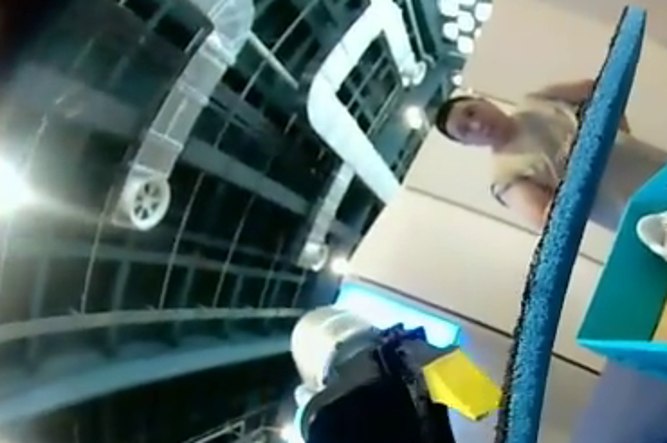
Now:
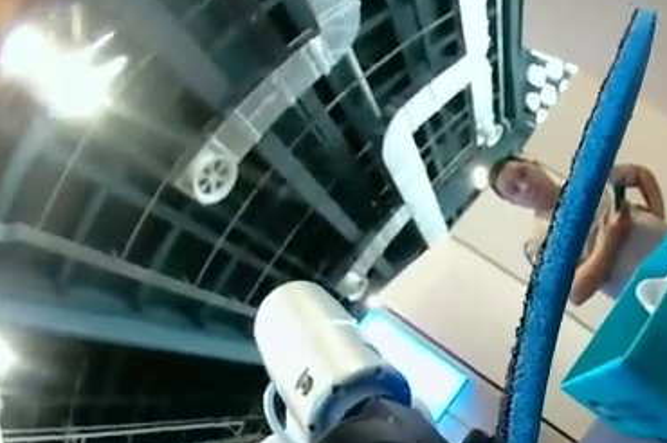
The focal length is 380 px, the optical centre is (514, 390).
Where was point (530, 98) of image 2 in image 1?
[447, 28]
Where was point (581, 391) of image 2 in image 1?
[601, 350]
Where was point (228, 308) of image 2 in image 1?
[197, 318]
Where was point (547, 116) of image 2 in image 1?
[473, 44]
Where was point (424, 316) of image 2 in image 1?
[399, 275]
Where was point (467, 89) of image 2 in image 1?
[381, 36]
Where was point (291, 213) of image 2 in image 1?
[234, 206]
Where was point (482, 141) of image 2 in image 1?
[407, 81]
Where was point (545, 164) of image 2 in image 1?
[492, 96]
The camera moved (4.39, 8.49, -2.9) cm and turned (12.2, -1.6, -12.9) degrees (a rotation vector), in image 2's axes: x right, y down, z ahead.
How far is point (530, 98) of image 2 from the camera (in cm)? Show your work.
In image 1: (447, 28)
Lens distortion: too large to triangulate
Estimated depth ≈ 424.8 cm
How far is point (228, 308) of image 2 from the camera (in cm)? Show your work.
In image 1: (197, 318)
Lens distortion: too large to triangulate
Estimated depth ≈ 387.1 cm
